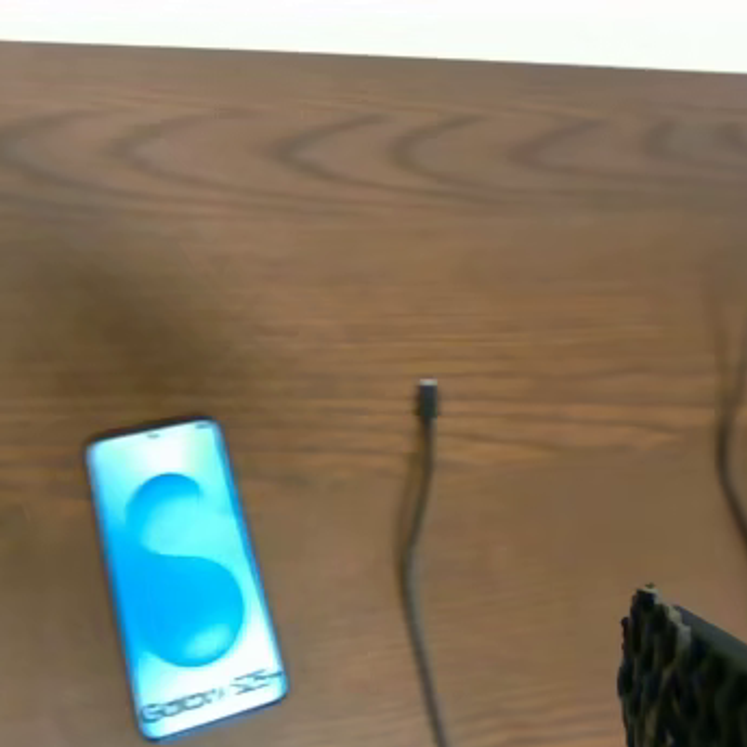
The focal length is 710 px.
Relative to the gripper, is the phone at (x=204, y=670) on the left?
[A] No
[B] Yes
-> B
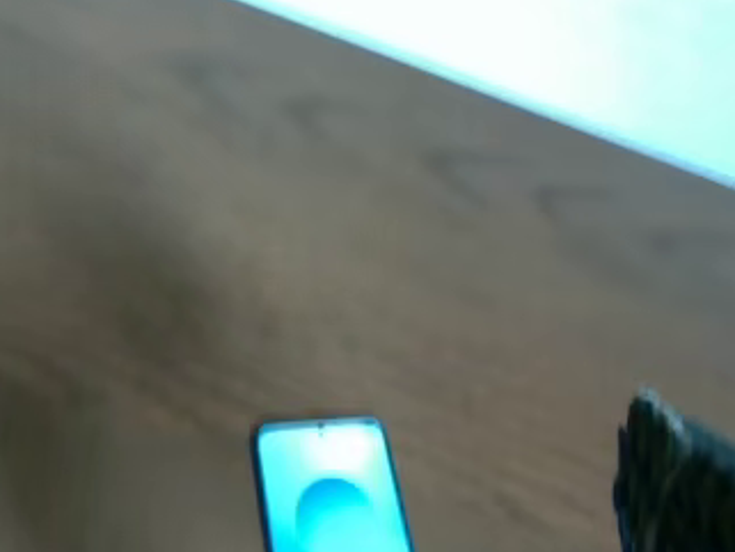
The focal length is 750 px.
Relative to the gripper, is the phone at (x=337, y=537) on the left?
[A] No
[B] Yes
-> A
